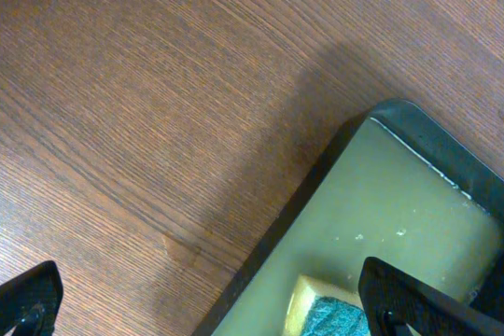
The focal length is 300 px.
1. Is the shallow pale liquid at (385, 211) right of the gripper or left of it?
right
2. From the fingertips, how far forward (along the gripper axis) is the shallow pale liquid at (385, 211)? Measure in centimetres. Leave out the unit.
13.2
